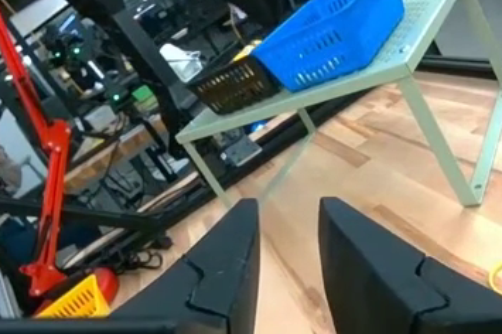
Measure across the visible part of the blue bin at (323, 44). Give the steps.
Physical size: about 15.7 cm
Edges: (268, 70), (401, 0)
Size in pixels = sqrt((401 - 268)^2 + (70 - 0)^2) = 150 px
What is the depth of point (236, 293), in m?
0.064
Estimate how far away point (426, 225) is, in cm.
43.0
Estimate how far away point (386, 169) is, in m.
0.551
